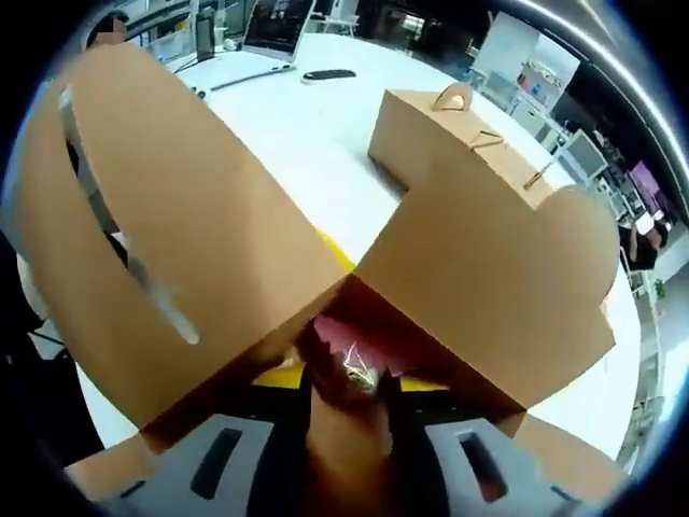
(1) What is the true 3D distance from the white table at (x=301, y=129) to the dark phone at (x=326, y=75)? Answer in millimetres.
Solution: 209mm
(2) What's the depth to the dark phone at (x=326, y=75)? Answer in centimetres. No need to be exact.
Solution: 32cm
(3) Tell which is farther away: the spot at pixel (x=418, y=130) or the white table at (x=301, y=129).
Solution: The white table at (x=301, y=129)
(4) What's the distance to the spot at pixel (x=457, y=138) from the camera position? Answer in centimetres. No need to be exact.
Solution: 14cm
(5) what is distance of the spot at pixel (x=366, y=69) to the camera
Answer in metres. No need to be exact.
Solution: 0.43m
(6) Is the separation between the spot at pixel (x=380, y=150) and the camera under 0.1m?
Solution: No
